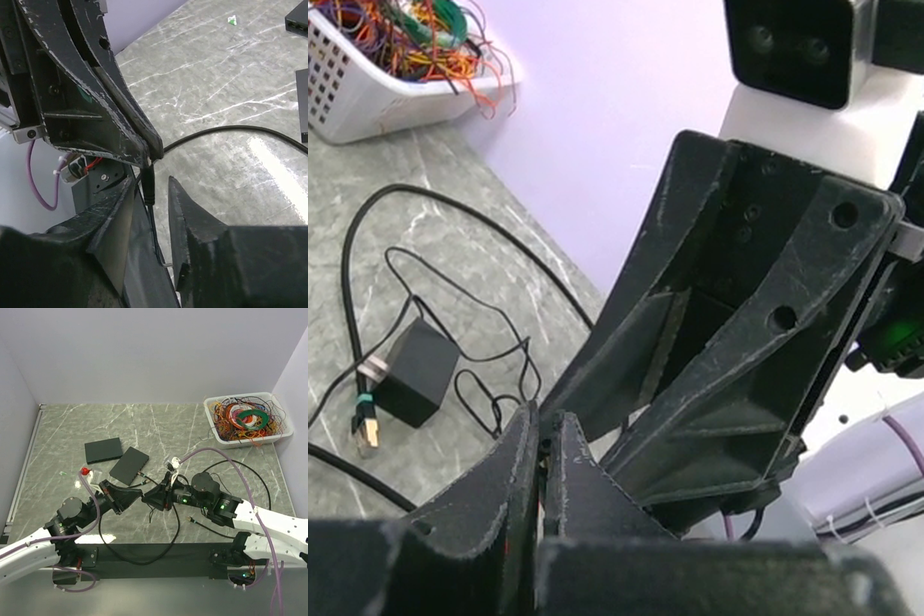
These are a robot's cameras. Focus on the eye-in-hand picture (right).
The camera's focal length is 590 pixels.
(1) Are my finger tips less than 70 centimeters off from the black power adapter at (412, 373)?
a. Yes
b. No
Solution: a. Yes
